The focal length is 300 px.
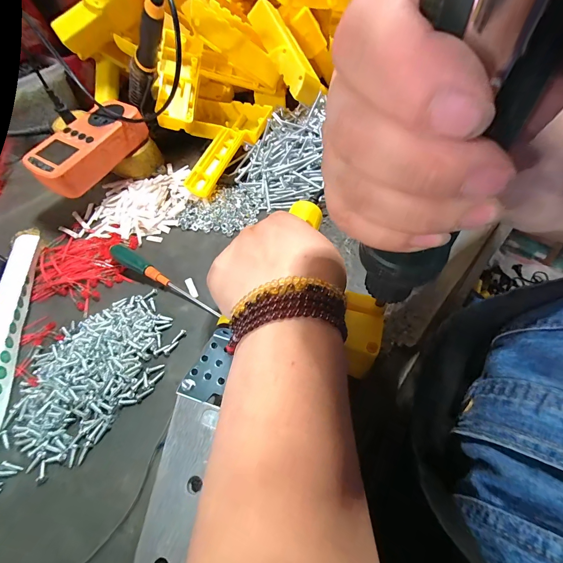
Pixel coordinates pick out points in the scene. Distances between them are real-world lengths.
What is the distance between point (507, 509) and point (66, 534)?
9.58 inches

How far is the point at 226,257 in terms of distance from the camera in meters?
0.196

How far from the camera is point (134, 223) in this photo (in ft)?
1.083

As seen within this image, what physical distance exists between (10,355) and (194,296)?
0.495 ft

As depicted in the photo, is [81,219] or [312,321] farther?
[81,219]

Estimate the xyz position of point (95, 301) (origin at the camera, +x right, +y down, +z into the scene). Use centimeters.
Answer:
(-17.7, 1.9, 28.0)

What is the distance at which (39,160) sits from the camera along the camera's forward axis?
312 millimetres

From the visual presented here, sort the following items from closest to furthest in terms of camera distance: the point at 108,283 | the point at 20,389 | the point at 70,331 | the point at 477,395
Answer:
1. the point at 477,395
2. the point at 20,389
3. the point at 70,331
4. the point at 108,283

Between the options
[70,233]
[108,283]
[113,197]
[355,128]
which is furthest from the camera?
[113,197]

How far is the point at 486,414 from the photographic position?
0.155 metres

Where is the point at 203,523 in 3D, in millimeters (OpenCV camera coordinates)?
(-32, 99, 120)

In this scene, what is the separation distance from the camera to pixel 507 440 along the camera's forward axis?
0.139 meters

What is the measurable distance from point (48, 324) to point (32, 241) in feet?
0.309

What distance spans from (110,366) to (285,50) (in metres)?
0.367

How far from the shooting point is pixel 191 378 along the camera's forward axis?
198 mm

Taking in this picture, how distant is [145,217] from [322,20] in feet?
1.180

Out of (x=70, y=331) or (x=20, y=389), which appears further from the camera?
(x=70, y=331)

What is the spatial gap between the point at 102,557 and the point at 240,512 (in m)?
0.134

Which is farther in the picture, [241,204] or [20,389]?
[241,204]

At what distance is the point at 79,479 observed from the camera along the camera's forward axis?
196 mm

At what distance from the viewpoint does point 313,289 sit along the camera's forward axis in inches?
6.04

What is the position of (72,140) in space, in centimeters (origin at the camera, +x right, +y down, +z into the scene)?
(-23.0, -15.5, 32.5)

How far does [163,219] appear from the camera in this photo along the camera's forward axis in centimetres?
33.2
